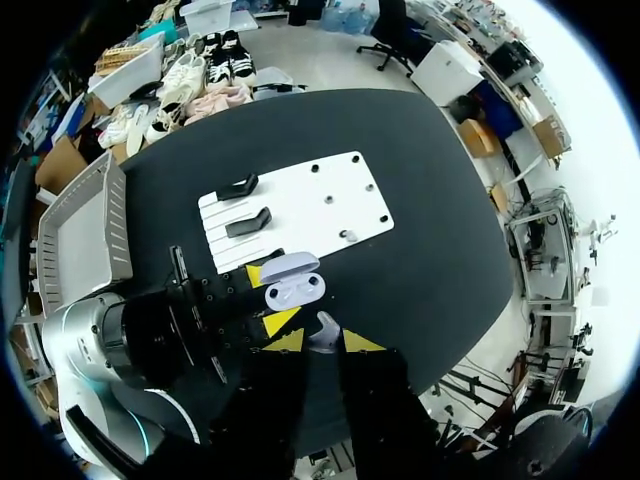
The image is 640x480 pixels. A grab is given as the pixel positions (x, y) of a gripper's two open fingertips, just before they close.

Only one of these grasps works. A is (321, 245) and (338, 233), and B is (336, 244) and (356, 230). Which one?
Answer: B

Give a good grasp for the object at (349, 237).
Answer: [[337, 242], [354, 231]]

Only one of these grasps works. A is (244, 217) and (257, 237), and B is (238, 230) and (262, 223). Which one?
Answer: A

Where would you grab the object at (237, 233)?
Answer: [[245, 214], [255, 240]]

